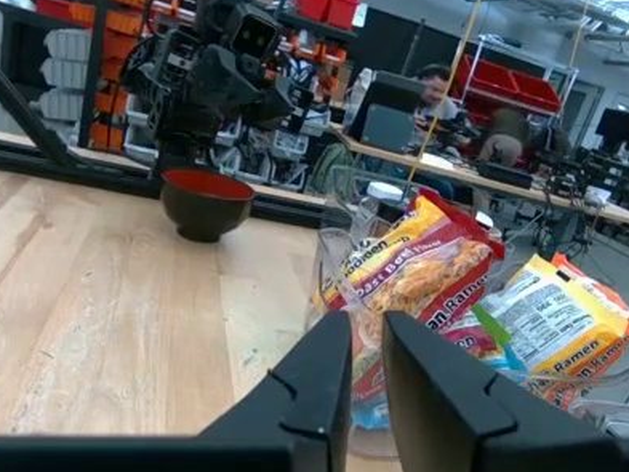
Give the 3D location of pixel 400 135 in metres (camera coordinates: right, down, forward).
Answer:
(0.409, -0.476, 2.448)

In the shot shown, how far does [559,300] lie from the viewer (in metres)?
0.423

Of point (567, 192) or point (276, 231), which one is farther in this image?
point (567, 192)

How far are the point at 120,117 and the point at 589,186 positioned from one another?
2589 millimetres

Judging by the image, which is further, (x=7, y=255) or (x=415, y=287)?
(x=7, y=255)

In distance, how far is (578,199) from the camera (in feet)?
8.793

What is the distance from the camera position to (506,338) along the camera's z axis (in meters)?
0.408

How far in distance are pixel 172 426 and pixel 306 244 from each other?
0.422m

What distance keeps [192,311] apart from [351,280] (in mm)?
173

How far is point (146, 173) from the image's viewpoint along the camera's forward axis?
757mm

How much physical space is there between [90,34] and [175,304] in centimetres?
250.4

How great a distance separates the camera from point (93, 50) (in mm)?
2504

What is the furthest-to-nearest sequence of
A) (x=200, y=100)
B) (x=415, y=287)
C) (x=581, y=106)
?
(x=581, y=106)
(x=200, y=100)
(x=415, y=287)

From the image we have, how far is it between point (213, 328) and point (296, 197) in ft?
1.547

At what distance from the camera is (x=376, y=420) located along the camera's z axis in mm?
372

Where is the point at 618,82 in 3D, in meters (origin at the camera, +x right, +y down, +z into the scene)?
(3.054, -1.543, 5.152)

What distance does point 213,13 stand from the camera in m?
0.593

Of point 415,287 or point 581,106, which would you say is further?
point 581,106

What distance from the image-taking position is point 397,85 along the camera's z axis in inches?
94.22

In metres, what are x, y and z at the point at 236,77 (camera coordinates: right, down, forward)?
(-0.078, -0.157, 0.514)

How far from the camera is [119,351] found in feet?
1.273

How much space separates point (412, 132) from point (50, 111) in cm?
189.9

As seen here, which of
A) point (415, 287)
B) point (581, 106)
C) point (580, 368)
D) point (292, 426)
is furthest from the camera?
point (581, 106)
